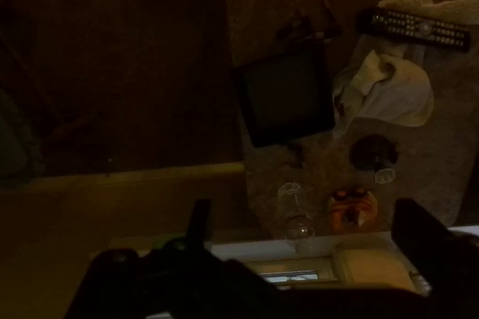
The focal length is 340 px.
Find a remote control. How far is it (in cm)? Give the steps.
Position in the image: (387, 23)
Endpoints: (357, 17), (470, 42)
Span in pixels = √((470 - 357)² + (42 - 17)²) = 116 px
True span ≈ 20.8 cm
Distance from the camera = focal length × true span / span in pixels = 340 × 20.8 / 116 = 61.0 cm
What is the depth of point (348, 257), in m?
0.936
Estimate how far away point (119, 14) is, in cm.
109.6
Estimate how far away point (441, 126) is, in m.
0.726
